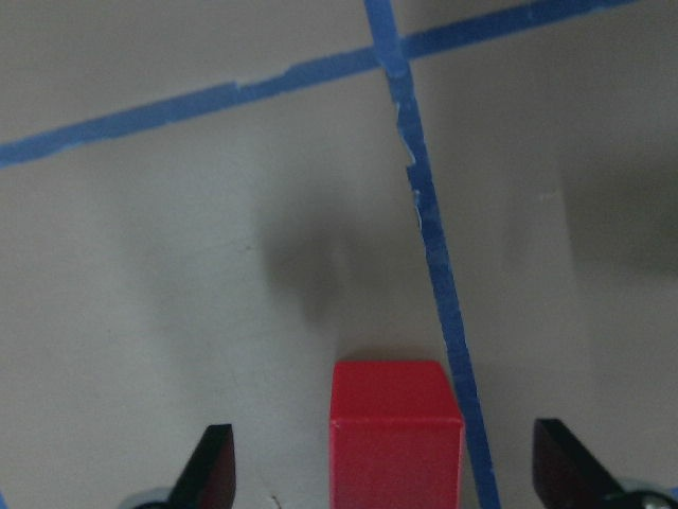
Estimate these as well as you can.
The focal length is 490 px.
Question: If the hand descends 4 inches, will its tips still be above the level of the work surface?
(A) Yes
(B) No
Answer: B

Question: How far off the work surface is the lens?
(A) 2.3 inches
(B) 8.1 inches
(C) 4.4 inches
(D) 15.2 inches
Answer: B

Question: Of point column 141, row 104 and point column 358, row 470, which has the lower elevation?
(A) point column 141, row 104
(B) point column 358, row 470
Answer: A

